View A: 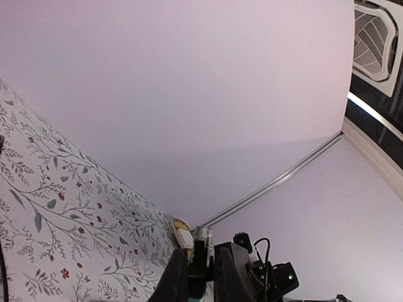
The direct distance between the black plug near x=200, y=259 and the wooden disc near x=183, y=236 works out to 70.1 cm.
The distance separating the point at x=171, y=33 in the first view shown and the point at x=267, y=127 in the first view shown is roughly 46.2 cm.
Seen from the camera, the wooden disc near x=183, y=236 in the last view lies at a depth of 72.4 cm.
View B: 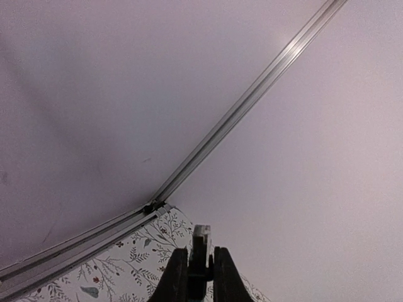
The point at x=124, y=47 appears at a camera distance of 13.9 cm.
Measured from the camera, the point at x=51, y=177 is 18.7 cm away.
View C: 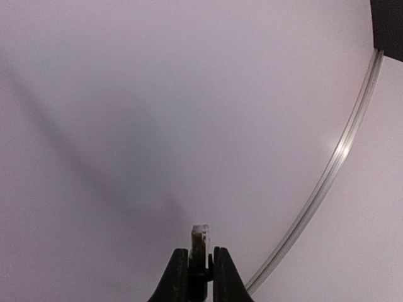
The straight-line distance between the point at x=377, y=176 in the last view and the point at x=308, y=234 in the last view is 23.4 cm.
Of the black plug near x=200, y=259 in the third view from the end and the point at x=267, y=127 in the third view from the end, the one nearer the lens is the black plug near x=200, y=259 in the third view from the end.
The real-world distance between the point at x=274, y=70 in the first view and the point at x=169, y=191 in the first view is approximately 53.2 cm.
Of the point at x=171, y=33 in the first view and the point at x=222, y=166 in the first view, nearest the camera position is the point at x=171, y=33 in the first view.
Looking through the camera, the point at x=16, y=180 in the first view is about 25.3 cm away.
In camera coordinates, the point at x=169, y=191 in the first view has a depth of 74.8 cm.
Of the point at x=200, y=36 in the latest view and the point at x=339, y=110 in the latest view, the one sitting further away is the point at x=339, y=110 in the latest view.
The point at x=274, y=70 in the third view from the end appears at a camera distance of 56.2 cm.
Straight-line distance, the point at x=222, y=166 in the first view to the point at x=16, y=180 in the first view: 63.7 cm.
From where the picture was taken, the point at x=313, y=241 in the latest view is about 47.0 cm away.
